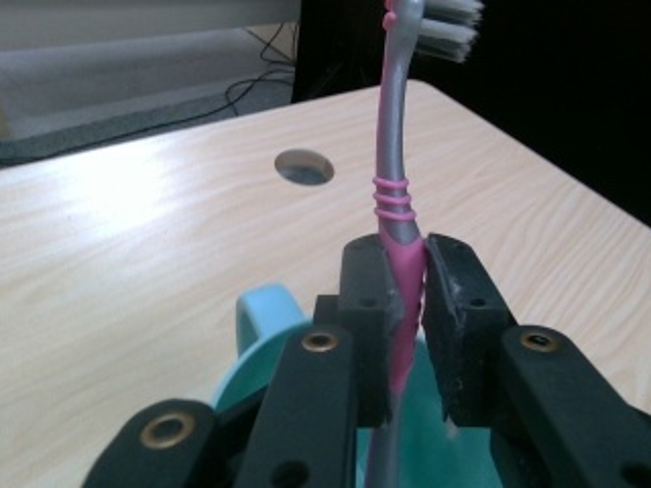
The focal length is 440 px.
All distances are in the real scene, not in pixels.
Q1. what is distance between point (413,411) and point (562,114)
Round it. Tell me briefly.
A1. Best guess: 0.74 m.

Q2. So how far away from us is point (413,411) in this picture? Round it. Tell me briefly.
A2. 0.16 m or so.

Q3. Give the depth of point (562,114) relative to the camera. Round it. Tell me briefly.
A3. Roughly 0.73 m from the viewpoint.

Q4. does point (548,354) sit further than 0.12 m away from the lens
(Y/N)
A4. N

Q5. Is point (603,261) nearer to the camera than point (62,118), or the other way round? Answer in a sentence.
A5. Point (603,261) sits closer.

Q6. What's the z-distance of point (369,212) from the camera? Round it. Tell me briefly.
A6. Looks like 0.34 m.

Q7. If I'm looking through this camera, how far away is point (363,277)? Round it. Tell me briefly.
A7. Estimated at 0.09 m.

